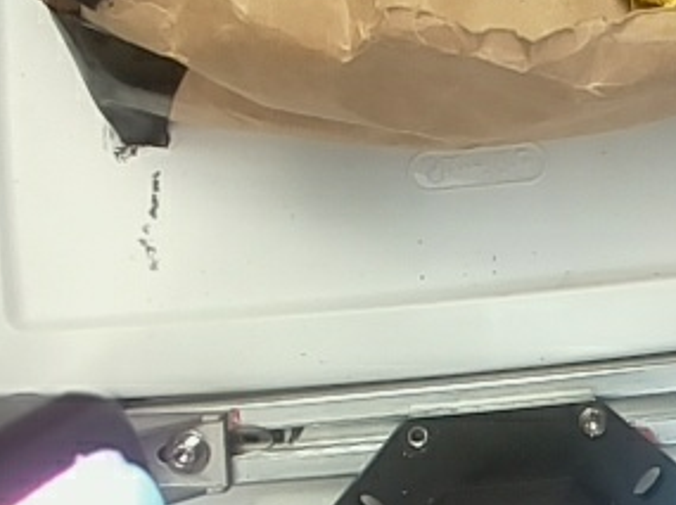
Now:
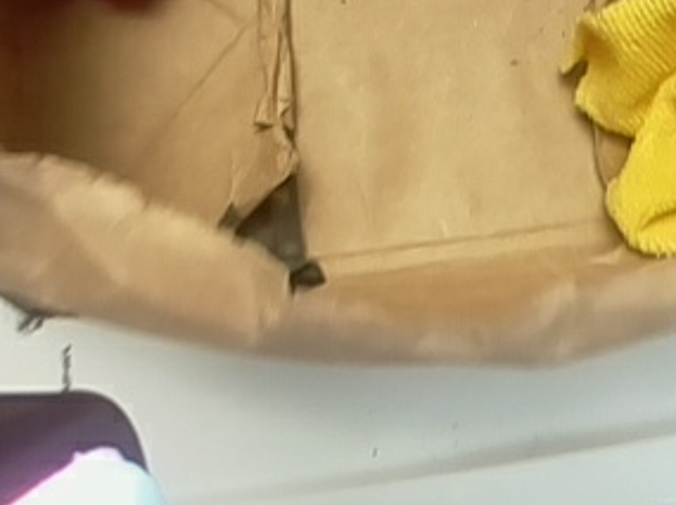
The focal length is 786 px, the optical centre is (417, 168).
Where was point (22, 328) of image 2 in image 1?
[119, 154]
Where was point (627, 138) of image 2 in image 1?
[659, 4]
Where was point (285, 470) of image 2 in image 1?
[342, 288]
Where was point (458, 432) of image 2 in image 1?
[497, 264]
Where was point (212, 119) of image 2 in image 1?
out of view
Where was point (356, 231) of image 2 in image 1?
hidden
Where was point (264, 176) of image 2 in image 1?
hidden
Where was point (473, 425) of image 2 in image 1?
[510, 258]
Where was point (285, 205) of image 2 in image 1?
hidden
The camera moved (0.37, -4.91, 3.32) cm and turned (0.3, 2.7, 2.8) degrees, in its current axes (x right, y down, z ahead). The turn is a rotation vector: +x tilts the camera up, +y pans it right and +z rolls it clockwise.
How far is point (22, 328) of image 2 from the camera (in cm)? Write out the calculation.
In image 1: (119, 154)
Lens distortion: too large to triangulate
Depth: about 24.7 cm
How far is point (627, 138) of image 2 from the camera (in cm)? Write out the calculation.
In image 1: (659, 4)
Lens distortion: small
With the camera's turn undone = (659, 4) rotated by (-0.3, -2.7, -2.8) degrees = (611, 0)
Disparity in y = 0 - 138 = -138 px
Pixels from centre = 0 - 168 = -168 px
Depth = (focal length * move down - pixels from centre * move ahead) / disparity = (786 * (-4.91) - (-168) * 3.32) / (-138) = (-3859.26 - (-557.76)) / (-138) = -3301.5 / (-138) = 23.9 cm
